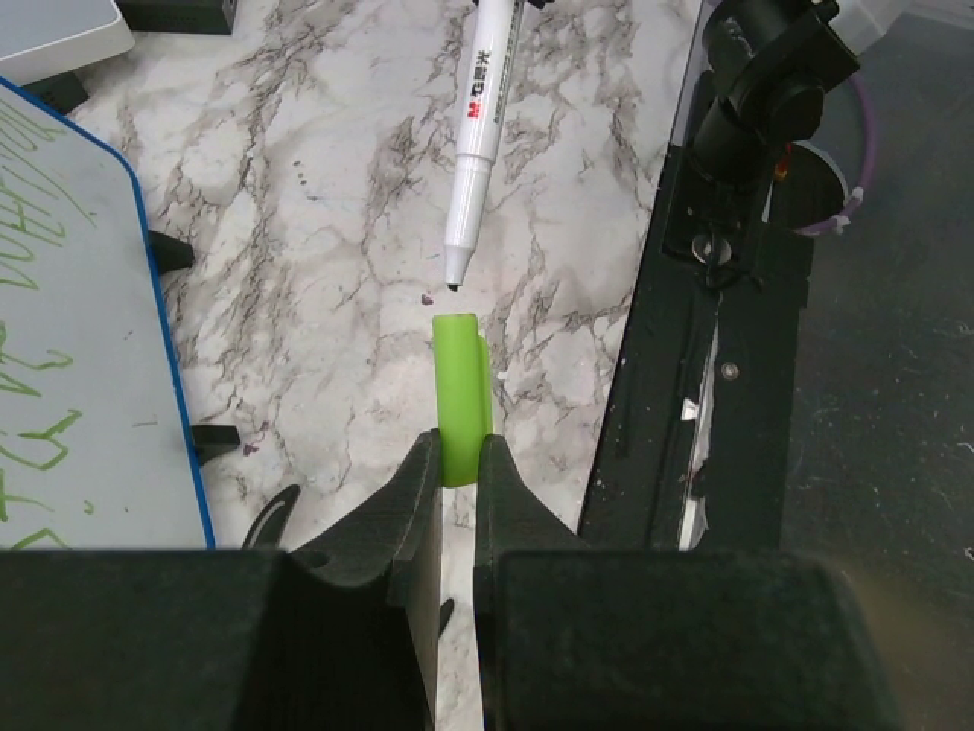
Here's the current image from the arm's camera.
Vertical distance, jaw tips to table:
226 millimeters
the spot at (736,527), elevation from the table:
0 millimeters
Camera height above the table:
372 millimeters
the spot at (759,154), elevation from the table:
51 millimeters
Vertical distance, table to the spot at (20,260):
102 millimeters
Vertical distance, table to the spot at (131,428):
57 millimeters
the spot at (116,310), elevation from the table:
54 millimeters
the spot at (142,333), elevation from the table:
39 millimeters
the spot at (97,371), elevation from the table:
71 millimeters
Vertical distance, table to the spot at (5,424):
116 millimeters
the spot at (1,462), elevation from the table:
119 millimeters
